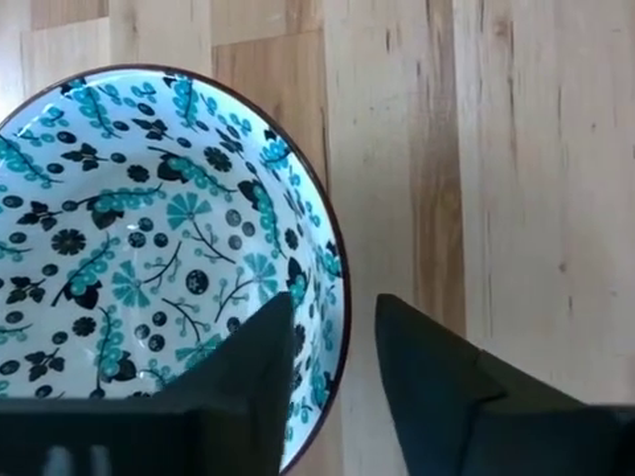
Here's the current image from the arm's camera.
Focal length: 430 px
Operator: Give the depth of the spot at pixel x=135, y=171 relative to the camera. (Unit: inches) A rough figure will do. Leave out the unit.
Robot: 5
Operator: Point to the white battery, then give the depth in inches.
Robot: not in this picture
